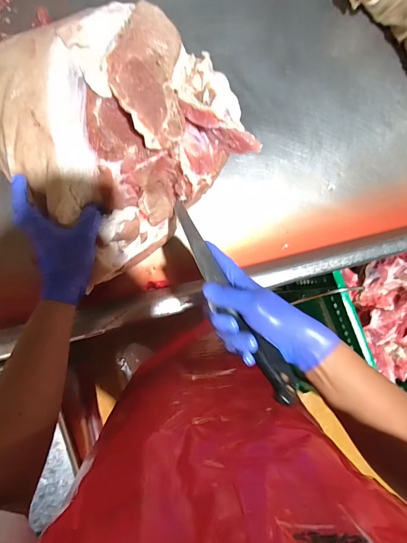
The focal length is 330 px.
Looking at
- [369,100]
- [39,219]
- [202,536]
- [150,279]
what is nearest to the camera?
[202,536]

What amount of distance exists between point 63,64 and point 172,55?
5.24 inches

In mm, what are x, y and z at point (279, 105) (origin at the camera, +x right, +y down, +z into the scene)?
(138, -303, 605)

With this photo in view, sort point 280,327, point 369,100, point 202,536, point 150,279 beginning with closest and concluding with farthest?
point 202,536 → point 280,327 → point 150,279 → point 369,100

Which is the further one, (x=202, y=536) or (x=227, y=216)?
(x=227, y=216)

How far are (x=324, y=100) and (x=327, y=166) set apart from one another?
0.124 meters

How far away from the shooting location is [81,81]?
39.6cm

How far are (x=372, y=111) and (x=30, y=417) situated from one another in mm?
743

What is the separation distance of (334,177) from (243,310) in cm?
38.9

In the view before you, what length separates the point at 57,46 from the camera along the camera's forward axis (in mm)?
394

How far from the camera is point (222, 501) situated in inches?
8.32

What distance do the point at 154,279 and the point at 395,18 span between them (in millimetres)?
655

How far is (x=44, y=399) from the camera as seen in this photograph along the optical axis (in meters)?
0.363

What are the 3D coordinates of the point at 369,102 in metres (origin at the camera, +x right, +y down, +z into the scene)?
(0.319, -0.325, 0.638)

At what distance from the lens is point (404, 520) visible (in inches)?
8.26

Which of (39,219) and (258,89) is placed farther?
(258,89)

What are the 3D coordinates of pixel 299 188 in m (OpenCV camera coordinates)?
(0.175, -0.151, 0.605)

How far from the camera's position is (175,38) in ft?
1.385

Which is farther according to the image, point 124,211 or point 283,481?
point 124,211

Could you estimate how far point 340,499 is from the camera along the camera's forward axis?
0.715ft

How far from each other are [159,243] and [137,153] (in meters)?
0.143

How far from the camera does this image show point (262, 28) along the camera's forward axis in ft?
1.995

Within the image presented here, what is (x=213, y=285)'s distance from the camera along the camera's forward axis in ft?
1.252
